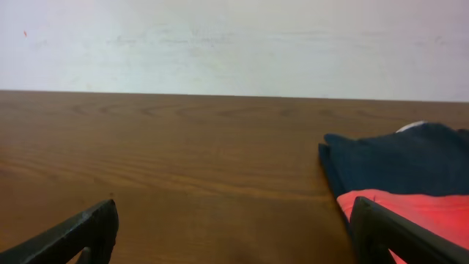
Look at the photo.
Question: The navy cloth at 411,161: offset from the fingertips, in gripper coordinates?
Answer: 236 millimetres right, 96 millimetres down and 198 millimetres forward

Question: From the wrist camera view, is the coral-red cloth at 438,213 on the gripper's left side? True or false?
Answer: false

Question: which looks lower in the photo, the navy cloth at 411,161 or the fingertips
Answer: the fingertips

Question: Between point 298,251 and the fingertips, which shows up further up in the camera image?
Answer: the fingertips

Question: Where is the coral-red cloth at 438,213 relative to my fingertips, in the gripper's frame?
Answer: 223 millimetres right, 116 millimetres down and 125 millimetres forward

